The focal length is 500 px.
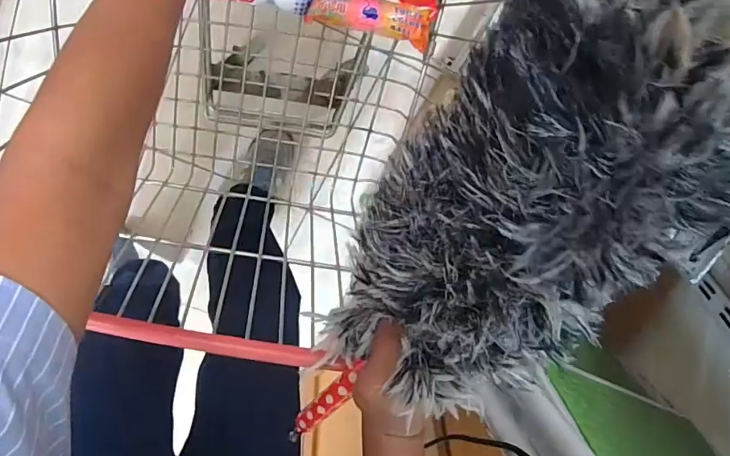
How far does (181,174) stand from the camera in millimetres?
890

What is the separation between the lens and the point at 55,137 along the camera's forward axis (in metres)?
0.175

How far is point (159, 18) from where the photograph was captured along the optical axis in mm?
254

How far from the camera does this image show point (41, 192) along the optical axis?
0.165 meters

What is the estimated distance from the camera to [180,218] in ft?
2.704

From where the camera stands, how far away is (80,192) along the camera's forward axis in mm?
179

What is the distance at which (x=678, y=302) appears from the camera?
0.676 metres

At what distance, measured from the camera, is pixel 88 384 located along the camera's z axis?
438 mm

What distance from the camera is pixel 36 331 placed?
14.6cm
